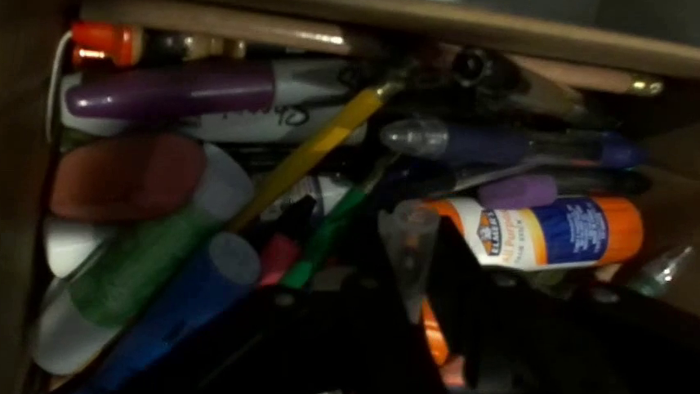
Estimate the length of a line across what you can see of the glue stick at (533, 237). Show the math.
Physical size ~ 2.1 cm
Endpoints: (533, 208), (534, 271)
Size in pixels = sqrt((534 - 533)**2 + (271 - 208)**2) = 63 px
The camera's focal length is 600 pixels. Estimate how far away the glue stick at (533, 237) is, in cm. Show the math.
Depth = focal length * physical size / size in pixels = 600 * 2.1 / 63 = 20.0 cm
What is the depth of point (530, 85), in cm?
17.1
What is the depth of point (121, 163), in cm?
14.8
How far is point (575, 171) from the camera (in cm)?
20.8
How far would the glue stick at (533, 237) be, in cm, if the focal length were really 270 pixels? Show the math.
Depth = focal length * physical size / size in pixels = 270 * 2.1 / 63 = 9.0 cm
